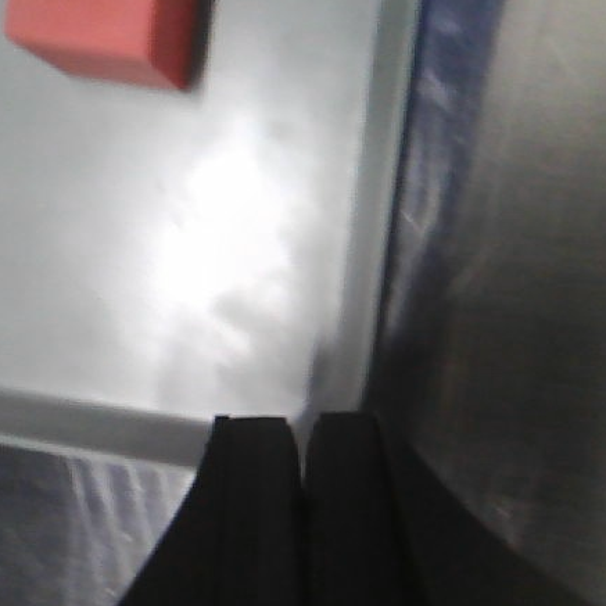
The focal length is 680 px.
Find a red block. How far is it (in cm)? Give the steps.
Location: (110, 22)
Edges: (6, 13), (192, 28)
Span in pixels = √((192 − 6)² + (28 − 13)²) = 187 px
Actual span ≈ 4.6 cm
Distance from the camera = focal length × actual span ÷ span in pixels = 680 × 4.6 ÷ 187 = 16.7 cm
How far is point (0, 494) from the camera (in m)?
0.207
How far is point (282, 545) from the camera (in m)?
0.081
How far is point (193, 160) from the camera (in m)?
0.195
